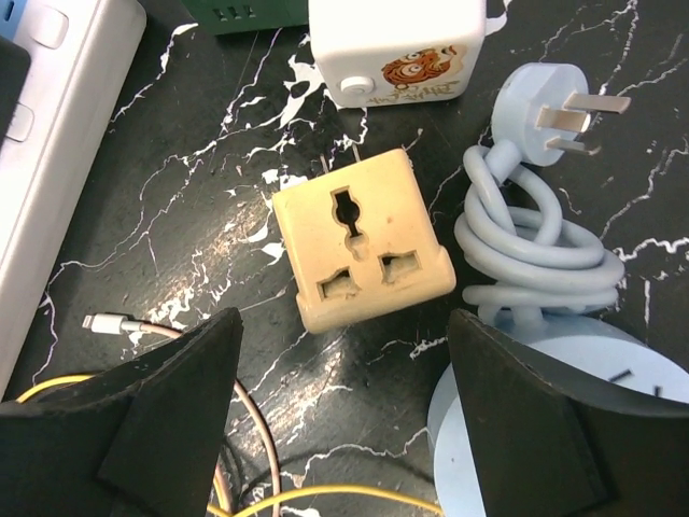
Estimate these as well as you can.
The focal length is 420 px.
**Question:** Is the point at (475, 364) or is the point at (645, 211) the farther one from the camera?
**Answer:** the point at (645, 211)

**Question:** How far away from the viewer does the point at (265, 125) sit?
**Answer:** 19.4 centimeters

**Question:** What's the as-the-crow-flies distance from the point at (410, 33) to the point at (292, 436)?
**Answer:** 17.1 centimeters

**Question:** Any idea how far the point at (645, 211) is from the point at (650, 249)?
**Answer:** 1.6 centimeters

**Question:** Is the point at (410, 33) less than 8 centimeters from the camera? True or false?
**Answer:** false

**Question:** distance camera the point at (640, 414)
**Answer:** 5.3 centimeters

